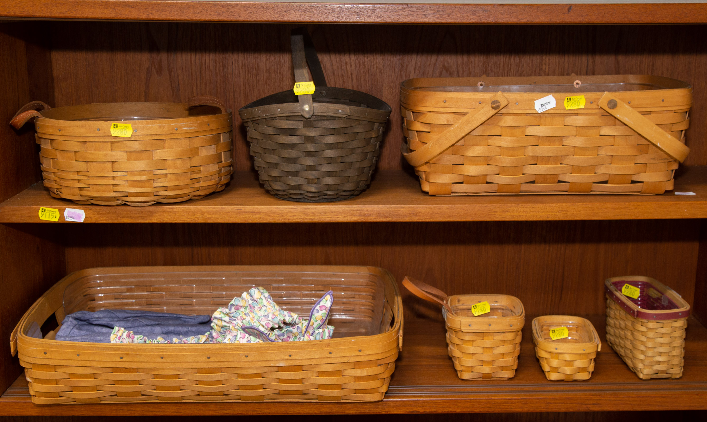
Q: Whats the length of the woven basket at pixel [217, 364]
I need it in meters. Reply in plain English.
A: About 0.61 m, I think.
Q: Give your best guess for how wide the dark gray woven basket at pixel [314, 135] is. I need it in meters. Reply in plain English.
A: Just about 0.27 m.
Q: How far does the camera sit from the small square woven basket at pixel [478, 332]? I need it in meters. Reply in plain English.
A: Roughly 1.27 m.
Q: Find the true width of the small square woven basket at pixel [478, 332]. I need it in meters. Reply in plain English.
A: Roughly 0.14 m.
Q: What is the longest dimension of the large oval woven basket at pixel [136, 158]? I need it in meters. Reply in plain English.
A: My estimate is 0.34 m.
